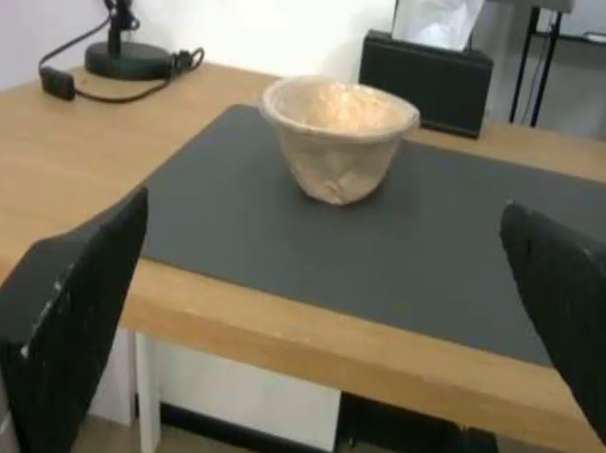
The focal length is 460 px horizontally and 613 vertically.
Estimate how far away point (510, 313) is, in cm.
34.4
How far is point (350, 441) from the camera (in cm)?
136.3
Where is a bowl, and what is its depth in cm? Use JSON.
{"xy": [337, 134], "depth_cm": 38.6}
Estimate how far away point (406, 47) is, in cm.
71.8
